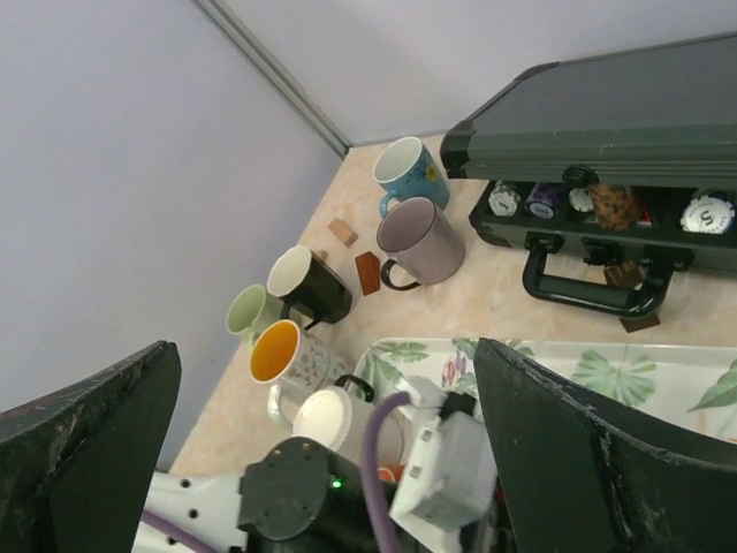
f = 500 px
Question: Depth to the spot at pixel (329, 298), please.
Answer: 71.6 cm.

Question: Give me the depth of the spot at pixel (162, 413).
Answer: 13.0 cm.

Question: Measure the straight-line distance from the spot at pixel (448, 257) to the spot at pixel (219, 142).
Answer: 48.8 cm.

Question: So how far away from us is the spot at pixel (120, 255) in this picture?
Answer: 78.0 cm.

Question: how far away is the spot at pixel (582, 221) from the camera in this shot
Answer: 52.7 cm.

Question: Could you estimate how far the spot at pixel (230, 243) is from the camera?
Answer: 91.6 cm.

